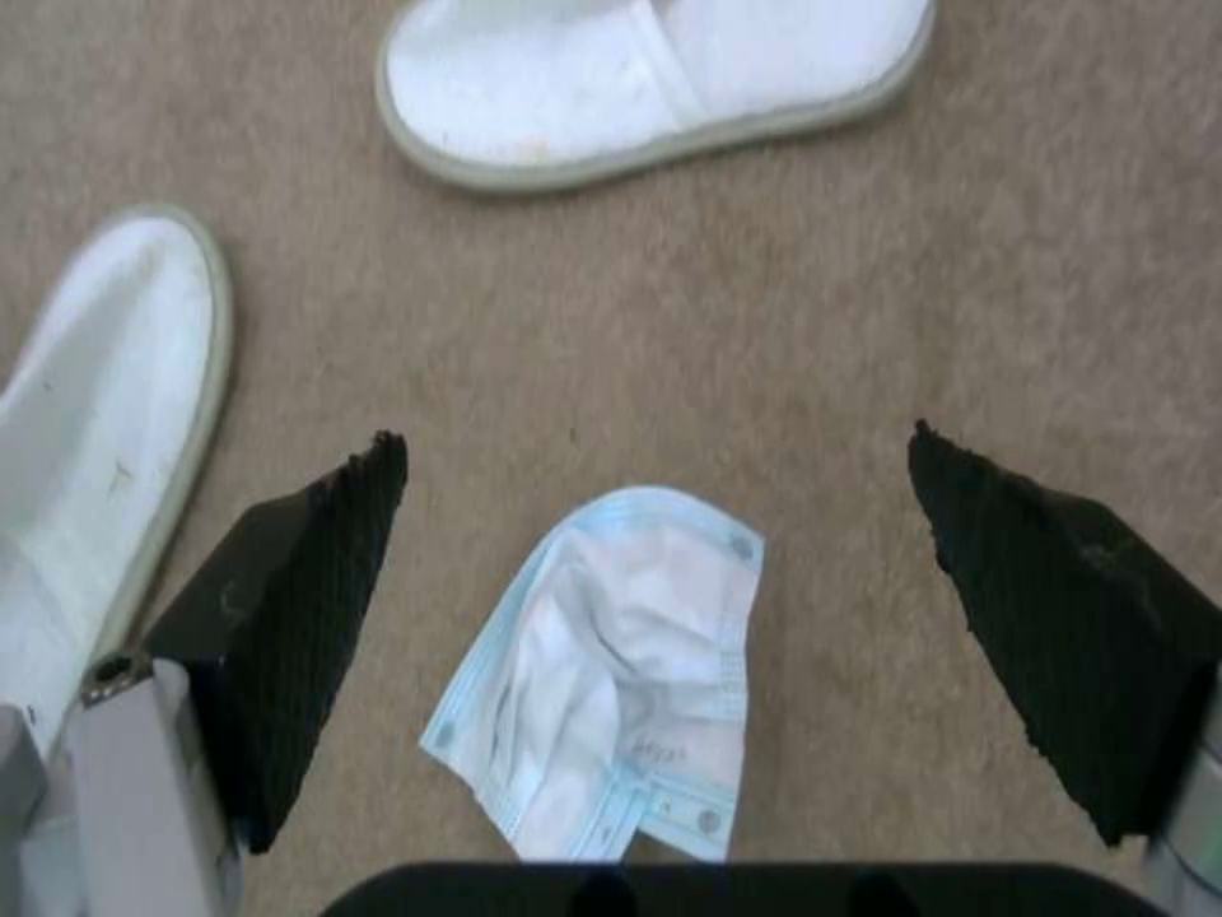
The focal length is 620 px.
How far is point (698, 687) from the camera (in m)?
0.222
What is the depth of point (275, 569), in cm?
8.1
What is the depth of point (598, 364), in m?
0.289
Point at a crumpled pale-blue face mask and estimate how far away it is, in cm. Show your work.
Pixel: (611, 675)
Edge pixels: (464, 661), (748, 688)
Span in the image = √((748 - 464)² + (688 - 661)²) = 285 px
Actual span ≈ 11.0 cm
Depth = focal length · actual span / span in the image = 620 · 11.0 / 285 = 23.9 cm
